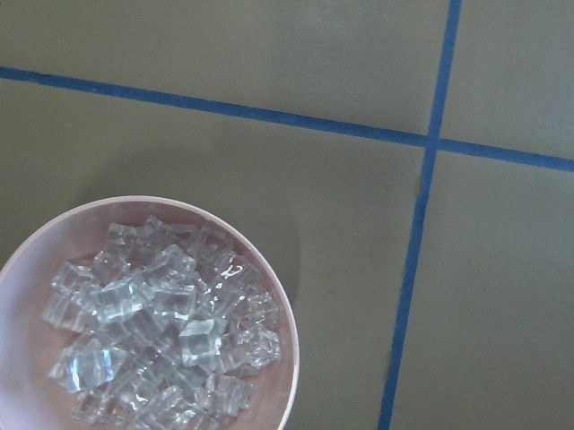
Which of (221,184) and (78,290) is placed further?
(221,184)

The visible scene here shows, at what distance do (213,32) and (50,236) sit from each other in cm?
20.9

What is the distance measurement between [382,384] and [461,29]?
30.8cm

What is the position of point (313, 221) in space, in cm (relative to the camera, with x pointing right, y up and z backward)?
(2.2, -0.7, -35.2)

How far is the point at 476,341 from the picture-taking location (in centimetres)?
35.0

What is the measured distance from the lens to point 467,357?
35.0 centimetres

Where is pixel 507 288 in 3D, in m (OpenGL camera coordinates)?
(0.185, -0.063, -0.349)

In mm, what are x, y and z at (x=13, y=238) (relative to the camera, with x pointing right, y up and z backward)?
(-238, -22, -358)

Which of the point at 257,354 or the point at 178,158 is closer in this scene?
the point at 257,354

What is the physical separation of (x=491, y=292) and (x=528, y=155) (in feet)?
0.393

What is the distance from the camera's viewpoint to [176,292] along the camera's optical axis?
0.950 ft

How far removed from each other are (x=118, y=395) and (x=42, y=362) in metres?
0.064

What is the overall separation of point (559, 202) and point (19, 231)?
46.1cm

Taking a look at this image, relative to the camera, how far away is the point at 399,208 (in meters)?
0.350

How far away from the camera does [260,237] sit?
354 mm

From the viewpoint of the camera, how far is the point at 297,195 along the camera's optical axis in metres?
0.352

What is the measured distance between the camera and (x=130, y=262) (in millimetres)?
311

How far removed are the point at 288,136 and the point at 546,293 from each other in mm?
255

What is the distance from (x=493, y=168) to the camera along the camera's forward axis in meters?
0.349

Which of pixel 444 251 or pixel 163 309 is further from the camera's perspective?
pixel 444 251

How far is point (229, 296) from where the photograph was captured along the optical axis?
0.300 meters
